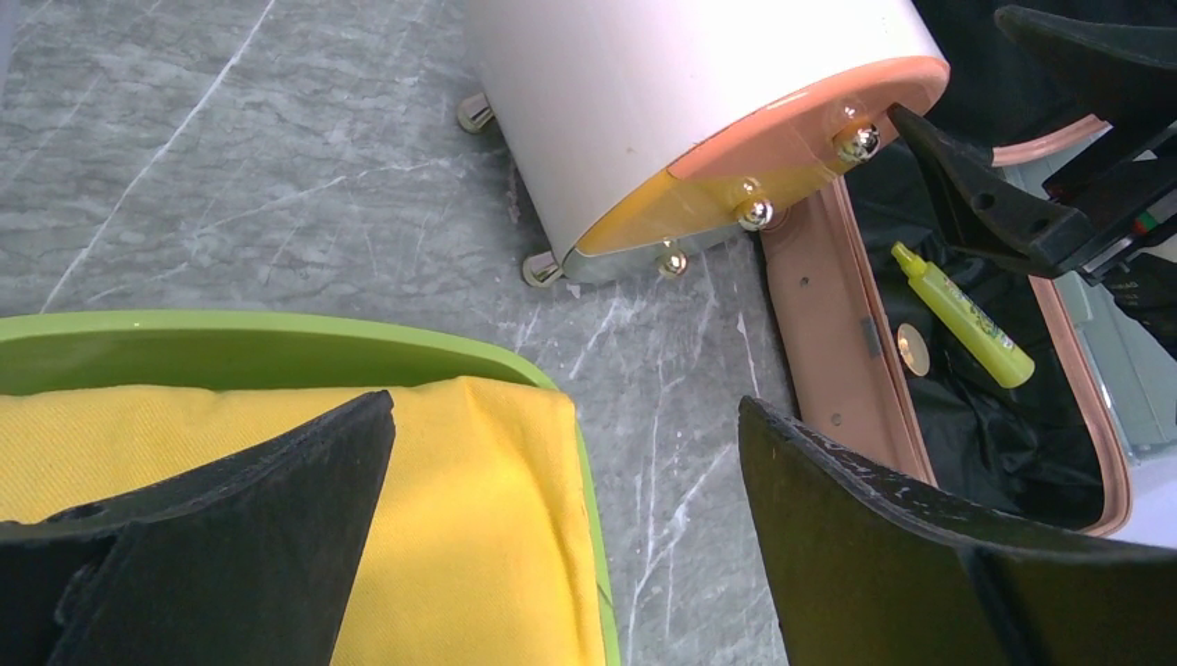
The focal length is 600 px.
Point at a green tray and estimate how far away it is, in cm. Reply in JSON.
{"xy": [170, 347], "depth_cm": 23.2}
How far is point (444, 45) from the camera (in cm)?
45.4
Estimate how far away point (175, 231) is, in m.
0.314
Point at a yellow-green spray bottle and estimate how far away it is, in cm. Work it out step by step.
Pixel: (1002, 360)
Edges: (893, 249), (1024, 381)
Size in the image = sqrt((1024 - 893)**2 + (381 - 249)**2) = 186 px
Actual size ~ 21.0 cm
Depth = focal length * actual size / size in the image = 600 * 21.0 / 186 = 67.7 cm
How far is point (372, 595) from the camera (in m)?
0.239
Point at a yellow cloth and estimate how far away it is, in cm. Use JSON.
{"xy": [476, 579], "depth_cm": 26.2}
